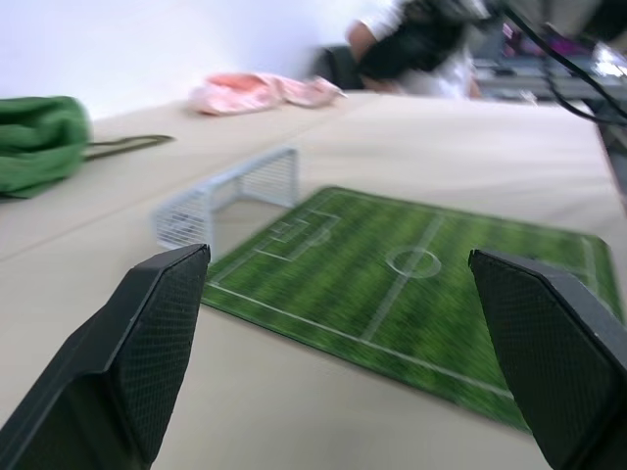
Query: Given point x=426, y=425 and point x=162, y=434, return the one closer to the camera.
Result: point x=162, y=434
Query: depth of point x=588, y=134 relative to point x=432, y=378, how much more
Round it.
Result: 37 centimetres
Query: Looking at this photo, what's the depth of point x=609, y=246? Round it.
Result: 27 centimetres
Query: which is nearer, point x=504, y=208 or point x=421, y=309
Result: point x=421, y=309
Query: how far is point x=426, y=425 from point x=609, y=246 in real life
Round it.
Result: 22 centimetres
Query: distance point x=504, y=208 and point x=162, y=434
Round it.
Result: 33 centimetres
